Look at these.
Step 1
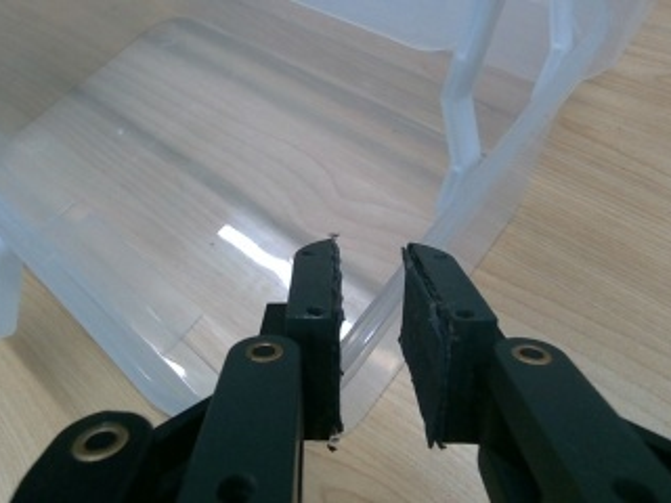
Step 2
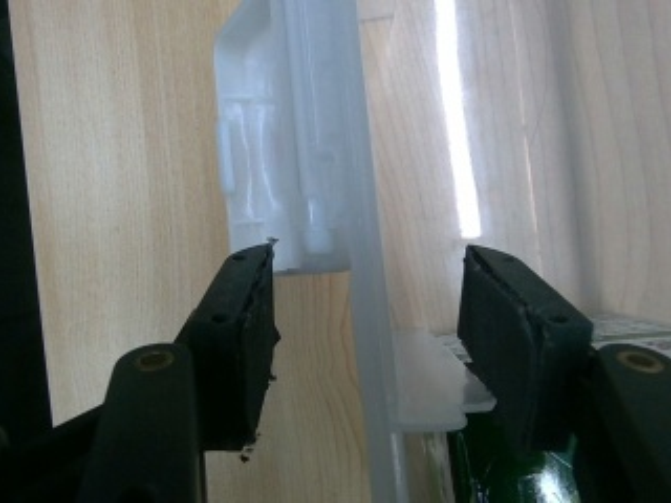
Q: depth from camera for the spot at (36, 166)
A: 0.180 m.
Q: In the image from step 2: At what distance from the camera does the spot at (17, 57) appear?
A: 0.182 m.
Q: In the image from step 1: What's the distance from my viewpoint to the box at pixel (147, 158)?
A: 0.279 m.
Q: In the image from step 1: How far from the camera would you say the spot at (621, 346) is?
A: 0.190 m.
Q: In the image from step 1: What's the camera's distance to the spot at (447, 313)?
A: 0.079 m.
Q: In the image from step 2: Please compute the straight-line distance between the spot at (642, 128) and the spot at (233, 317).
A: 0.169 m.
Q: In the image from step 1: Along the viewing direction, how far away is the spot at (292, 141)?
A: 0.269 m.
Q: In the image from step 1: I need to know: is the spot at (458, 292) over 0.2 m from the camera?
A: Nope.
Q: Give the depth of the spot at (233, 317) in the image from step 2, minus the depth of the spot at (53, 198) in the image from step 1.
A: -0.201 m.
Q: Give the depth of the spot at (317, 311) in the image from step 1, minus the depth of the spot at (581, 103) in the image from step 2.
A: -0.087 m.
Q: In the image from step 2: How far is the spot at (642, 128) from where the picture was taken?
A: 0.167 m.
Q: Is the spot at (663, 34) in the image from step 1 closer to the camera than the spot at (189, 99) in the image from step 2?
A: Nope.
